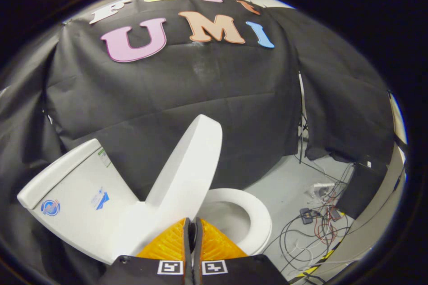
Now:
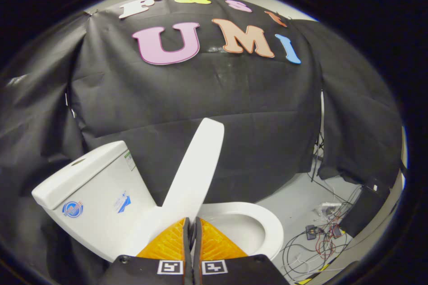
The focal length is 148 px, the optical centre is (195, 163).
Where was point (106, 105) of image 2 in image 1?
[80, 107]
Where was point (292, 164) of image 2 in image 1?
[277, 147]
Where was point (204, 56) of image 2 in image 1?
[171, 48]
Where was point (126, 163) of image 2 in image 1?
[100, 160]
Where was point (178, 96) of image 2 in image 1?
[148, 89]
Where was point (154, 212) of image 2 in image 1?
[138, 207]
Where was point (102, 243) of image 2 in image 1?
[83, 240]
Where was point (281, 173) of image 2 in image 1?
[266, 158]
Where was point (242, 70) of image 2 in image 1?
[212, 57]
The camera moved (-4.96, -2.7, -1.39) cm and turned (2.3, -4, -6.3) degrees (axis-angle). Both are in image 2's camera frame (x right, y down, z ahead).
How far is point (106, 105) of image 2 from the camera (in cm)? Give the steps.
In image 1: (80, 107)
Lens distortion: too large to triangulate
Depth ≈ 51.0 cm
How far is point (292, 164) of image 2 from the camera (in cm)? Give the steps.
In image 1: (277, 147)
Lens distortion: too large to triangulate
Depth ≈ 84.1 cm
